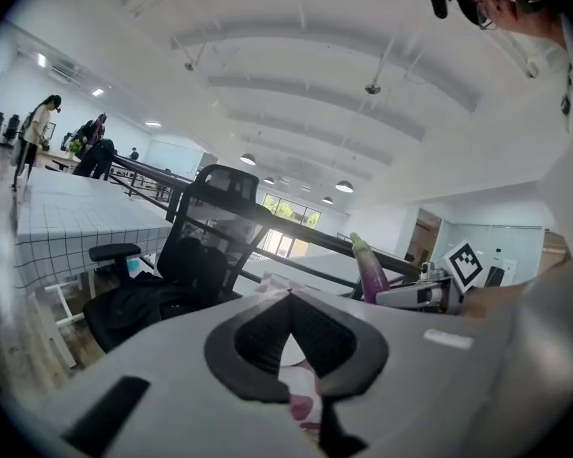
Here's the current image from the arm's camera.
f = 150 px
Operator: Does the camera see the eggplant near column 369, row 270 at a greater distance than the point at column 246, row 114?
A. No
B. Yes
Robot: A. No
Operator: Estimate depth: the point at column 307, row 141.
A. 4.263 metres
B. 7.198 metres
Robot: A. 4.263 metres
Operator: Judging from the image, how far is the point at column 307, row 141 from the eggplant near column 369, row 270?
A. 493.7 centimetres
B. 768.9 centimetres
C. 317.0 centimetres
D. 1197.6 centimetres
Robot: A. 493.7 centimetres
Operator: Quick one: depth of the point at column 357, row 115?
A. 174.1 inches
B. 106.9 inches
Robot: B. 106.9 inches
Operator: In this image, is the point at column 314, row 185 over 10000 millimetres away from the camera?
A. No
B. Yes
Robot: A. No
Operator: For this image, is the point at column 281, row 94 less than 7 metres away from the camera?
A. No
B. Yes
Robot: B. Yes
